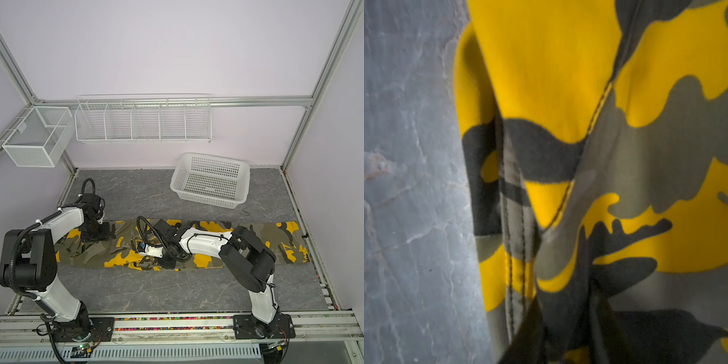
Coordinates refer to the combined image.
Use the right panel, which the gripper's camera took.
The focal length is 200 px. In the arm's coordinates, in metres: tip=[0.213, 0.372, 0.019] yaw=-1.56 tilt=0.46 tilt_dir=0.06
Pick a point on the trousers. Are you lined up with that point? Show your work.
Trousers: at (684, 157)
Where the gripper would land: (565, 292)
Offset right in the image ≈ 0.056 m
Offset up in the image ≈ 0.058 m
Image right, in the arm's axes = (cos(yaw), sin(yaw)) = (cos(-1.56), sin(-1.56)) = (0.011, -1.000)
Image up, in the arm's axes = (-sin(yaw), cos(yaw)) = (1.000, 0.011)
Move = offset right × image right + offset up × image up = 0.056 × (0.011, -1.000) + 0.058 × (1.000, 0.011) = (0.059, -0.055) m
New position = tip + move = (0.213, 0.372) + (0.059, -0.055) = (0.272, 0.317) m
Distance to move = √(0.059² + (-0.055)²) = 0.081 m
Lined up (within 0.02 m)? 0.081 ≥ 0.02, so no
